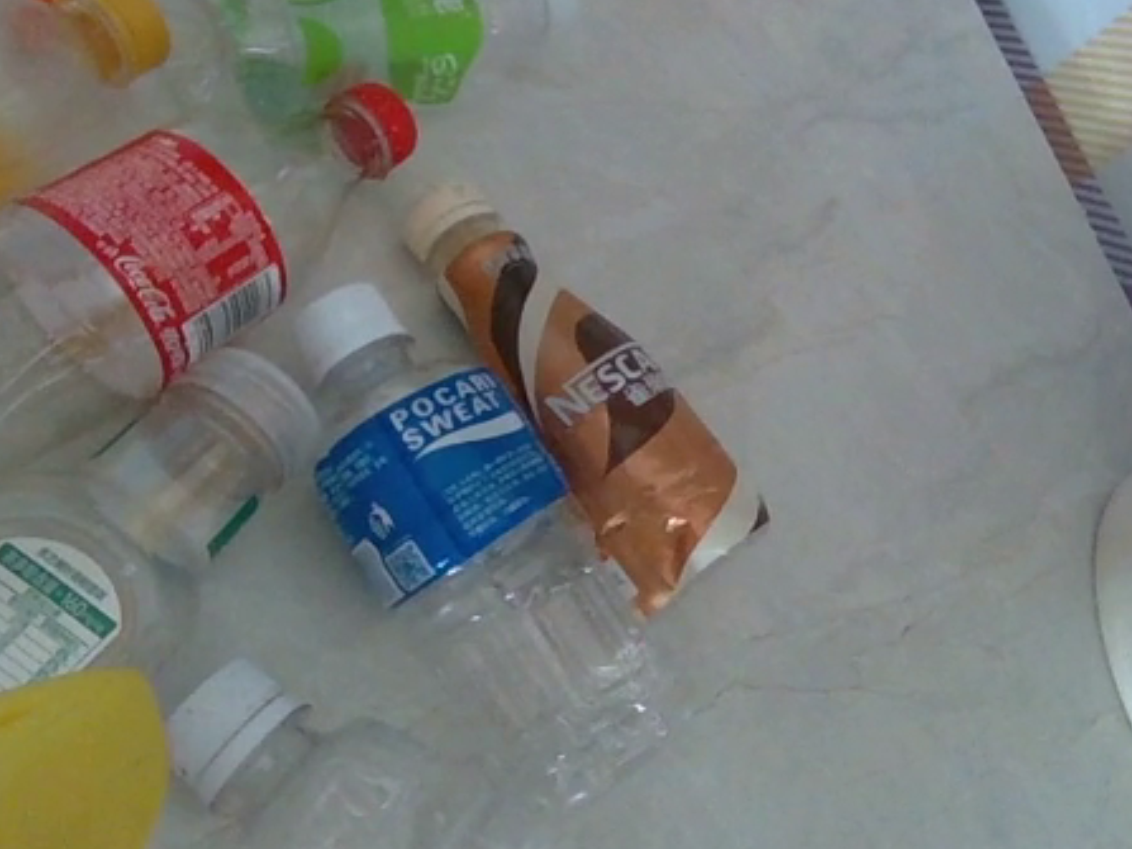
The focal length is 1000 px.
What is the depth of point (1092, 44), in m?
0.724
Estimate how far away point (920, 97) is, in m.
0.616
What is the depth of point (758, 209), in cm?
48.4
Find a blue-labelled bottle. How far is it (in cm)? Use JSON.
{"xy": [439, 482], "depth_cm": 26.7}
